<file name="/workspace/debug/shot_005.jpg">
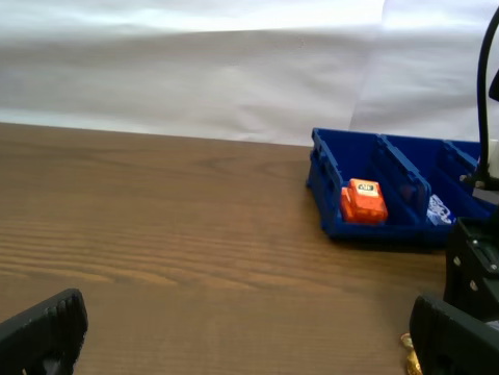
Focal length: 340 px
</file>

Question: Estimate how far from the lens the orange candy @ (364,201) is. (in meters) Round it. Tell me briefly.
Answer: 0.40 meters, roughly.

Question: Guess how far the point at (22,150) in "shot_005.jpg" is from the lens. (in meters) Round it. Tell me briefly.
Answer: Approximately 0.51 meters.

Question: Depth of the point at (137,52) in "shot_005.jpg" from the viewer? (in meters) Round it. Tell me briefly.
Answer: About 0.54 meters.

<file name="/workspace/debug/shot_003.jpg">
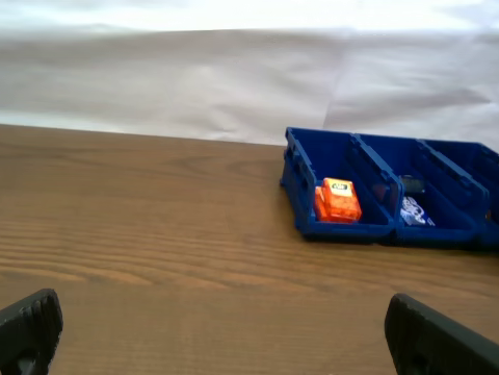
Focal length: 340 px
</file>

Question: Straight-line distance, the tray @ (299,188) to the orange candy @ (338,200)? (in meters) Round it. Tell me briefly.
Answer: About 0.05 meters, straight-line.

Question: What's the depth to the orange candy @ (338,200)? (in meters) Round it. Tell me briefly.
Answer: 0.41 meters from the camera.

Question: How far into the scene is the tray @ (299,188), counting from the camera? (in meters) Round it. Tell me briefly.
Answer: Roughly 0.41 meters from the viewpoint.

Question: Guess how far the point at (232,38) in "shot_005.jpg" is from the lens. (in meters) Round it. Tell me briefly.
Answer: The point at (232,38) in "shot_005.jpg" sits about 0.53 meters away.

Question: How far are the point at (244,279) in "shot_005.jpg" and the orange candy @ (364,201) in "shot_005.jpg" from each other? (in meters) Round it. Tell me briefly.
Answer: It comes to 0.17 meters.

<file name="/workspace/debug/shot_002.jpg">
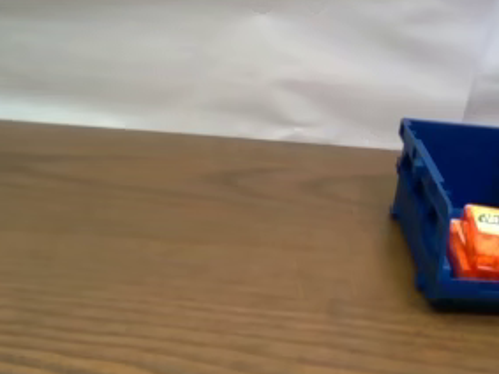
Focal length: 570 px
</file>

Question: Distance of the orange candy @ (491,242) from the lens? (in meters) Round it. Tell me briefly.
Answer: Maybe 0.38 meters.

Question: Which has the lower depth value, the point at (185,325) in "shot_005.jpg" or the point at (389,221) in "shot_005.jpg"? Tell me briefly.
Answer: It's the point at (185,325) in "shot_005.jpg".

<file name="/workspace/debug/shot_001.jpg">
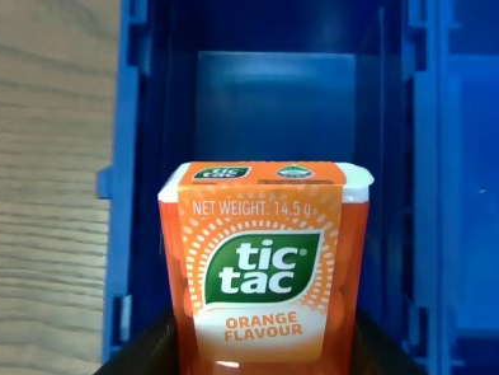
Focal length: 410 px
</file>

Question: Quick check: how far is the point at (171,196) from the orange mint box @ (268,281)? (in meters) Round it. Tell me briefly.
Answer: Close to 0.02 meters.

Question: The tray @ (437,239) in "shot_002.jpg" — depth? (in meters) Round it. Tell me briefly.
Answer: Roughly 0.37 meters.

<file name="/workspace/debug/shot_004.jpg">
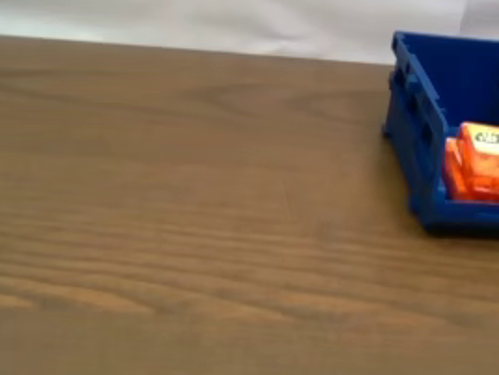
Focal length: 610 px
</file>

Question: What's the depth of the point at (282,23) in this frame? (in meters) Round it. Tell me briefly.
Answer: Its depth is about 0.59 meters.

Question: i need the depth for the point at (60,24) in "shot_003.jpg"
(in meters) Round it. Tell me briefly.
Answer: Looks like 0.49 meters.

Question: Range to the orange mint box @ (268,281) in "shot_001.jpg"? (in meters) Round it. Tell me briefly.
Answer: Around 0.07 meters.

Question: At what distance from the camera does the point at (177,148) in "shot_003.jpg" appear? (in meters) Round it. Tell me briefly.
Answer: The depth is 0.57 meters.

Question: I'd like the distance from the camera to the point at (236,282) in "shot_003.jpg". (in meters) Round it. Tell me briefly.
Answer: Estimated at 0.33 meters.

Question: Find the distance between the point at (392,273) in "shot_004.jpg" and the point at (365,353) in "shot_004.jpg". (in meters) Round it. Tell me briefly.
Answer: ~0.07 meters

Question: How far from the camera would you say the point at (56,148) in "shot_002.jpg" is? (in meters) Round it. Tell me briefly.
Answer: Roughly 0.58 meters from the viewpoint.

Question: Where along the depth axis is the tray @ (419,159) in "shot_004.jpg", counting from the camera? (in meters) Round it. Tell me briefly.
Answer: Looks like 0.40 meters.

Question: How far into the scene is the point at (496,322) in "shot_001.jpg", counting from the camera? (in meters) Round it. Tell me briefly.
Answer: The depth is 0.19 meters.

